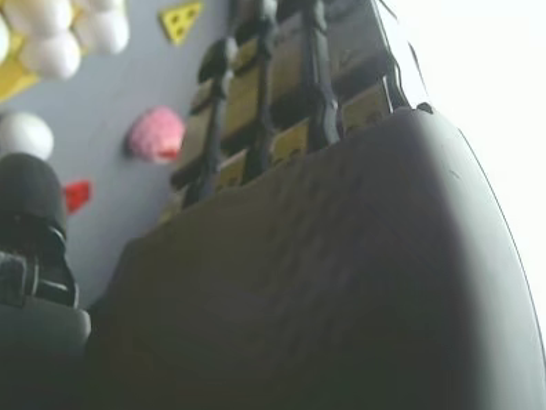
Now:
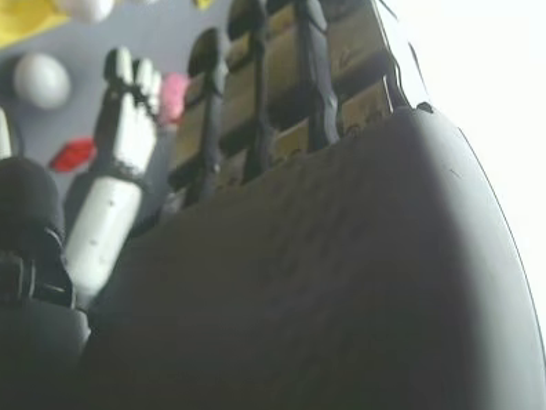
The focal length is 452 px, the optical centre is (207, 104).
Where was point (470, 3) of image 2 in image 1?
[430, 12]
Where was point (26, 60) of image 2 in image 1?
[5, 120]
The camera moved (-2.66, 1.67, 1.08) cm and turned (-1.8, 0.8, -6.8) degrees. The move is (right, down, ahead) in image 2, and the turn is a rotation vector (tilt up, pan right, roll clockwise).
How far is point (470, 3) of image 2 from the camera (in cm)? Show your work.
Match in image 1: (430, 12)
Lens distortion: small
Corrected for the turn = (430, 12) rotated by (1.8, -0.8, 6.8) degrees = (434, 25)
Disparity in x = 434 − 470 = -36 px
Pixels from centre = 434 − 207 = 227 px
Depth = (focal length × move right − pixels from centre × move ahead) ÷ disparity = (452 × (-2.66) − 227 × 1.08) ÷ (-36) = (-1202.32 − 245.16) ÷ (-36) = -1447.48 ÷ (-36) = 40.2 cm
